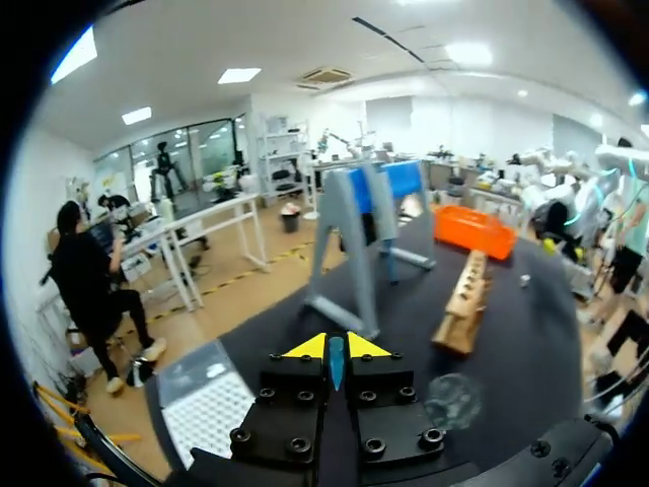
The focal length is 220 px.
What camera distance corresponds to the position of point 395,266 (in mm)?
559

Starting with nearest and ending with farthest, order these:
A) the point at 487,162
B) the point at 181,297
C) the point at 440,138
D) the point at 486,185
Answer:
the point at 486,185, the point at 181,297, the point at 487,162, the point at 440,138

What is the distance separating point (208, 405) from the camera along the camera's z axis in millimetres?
182

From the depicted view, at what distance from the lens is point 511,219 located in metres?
2.342

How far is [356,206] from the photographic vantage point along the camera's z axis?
0.288 metres

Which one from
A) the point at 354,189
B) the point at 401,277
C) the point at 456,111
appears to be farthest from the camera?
the point at 456,111

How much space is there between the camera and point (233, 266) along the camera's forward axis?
2.115 m

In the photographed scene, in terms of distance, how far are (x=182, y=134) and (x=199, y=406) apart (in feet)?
19.414

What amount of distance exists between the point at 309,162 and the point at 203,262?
198.6cm

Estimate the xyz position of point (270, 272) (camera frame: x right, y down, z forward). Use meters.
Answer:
(-0.617, 0.174, 1.981)

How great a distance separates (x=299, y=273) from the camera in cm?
193.5

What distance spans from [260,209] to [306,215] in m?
1.195

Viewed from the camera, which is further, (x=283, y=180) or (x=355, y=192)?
(x=283, y=180)

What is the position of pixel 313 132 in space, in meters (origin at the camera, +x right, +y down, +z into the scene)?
(-0.539, -3.073, 4.808)

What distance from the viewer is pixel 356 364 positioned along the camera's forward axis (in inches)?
3.10

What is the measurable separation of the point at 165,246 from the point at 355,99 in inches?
239.06

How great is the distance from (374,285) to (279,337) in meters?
0.246

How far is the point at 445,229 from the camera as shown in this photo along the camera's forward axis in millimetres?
651

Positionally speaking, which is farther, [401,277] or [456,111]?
[456,111]

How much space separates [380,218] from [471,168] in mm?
4295

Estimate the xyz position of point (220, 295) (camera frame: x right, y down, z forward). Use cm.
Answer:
(-100.7, 36.6, 168.0)

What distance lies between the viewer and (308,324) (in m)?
0.399

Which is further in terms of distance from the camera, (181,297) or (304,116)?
(304,116)
